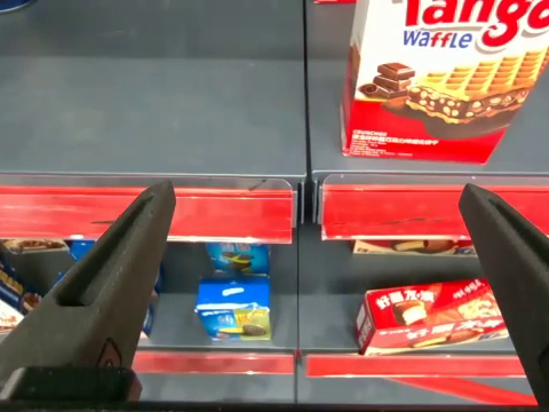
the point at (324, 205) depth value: 10 inches
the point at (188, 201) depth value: 10 inches
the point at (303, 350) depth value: 23 inches
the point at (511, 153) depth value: 10 inches
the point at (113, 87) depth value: 13 inches
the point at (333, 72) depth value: 13 inches
